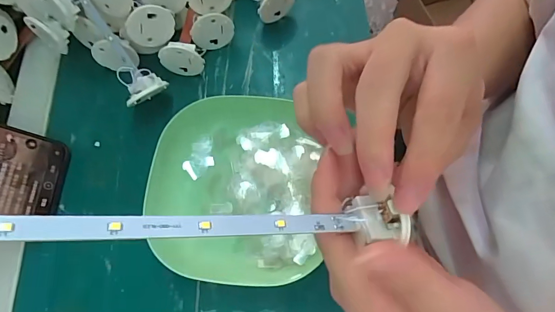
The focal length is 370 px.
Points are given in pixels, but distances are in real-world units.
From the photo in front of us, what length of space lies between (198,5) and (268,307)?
10.01 inches

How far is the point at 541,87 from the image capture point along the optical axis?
9.88 inches

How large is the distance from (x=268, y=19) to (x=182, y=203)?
193mm

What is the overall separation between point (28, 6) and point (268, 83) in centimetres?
21.3

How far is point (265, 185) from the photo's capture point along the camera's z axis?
0.948 ft

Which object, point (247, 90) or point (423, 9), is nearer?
point (247, 90)

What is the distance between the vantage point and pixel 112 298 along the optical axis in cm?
27.3

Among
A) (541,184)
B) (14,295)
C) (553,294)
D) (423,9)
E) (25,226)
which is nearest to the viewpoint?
(25,226)

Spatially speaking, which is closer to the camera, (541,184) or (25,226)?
(25,226)

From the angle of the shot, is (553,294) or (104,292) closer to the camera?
(553,294)

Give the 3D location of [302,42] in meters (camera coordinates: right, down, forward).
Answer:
(0.024, -0.109, 0.350)

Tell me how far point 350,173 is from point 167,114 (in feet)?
0.659

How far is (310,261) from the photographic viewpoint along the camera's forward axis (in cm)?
26.7

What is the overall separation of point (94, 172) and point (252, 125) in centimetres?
14.1

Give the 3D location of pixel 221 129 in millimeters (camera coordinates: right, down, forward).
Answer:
(-47, -23, 312)

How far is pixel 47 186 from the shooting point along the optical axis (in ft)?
0.963

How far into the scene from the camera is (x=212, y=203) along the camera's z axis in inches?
11.51

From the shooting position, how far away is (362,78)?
0.167 metres

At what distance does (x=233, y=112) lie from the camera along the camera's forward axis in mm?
306

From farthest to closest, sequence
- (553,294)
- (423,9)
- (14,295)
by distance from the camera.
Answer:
(423,9) > (14,295) > (553,294)

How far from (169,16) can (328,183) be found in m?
0.215

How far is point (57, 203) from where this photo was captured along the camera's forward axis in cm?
29.8

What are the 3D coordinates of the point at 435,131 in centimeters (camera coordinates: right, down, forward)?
(6.7, -1.0, 15.6)
